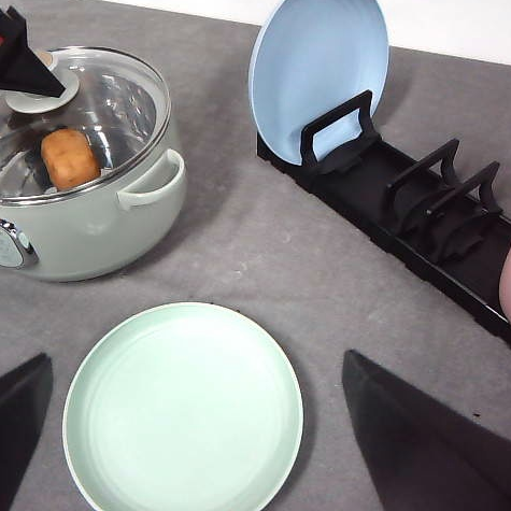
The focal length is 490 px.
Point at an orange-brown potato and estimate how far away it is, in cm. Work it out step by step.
Pixel: (70, 160)
Edges: (46, 166), (89, 149)
Span in the image = √((89 - 46)² + (166 - 149)²) = 46 px
True span ≈ 4.8 cm
Depth = focal length × true span / span in the image = 490 × 4.8 / 46 = 51.1 cm
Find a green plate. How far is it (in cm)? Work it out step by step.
Pixel: (184, 408)
Edges: (65, 407), (301, 407)
Span in the image = 301 - 65 = 236 px
True span ≈ 20.1 cm
Depth = focal length × true span / span in the image = 490 × 20.1 / 236 = 41.7 cm
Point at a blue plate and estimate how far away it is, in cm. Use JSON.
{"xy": [321, 53], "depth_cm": 55.8}
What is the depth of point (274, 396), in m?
0.42
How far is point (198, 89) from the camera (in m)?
0.73
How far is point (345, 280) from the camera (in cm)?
50.2
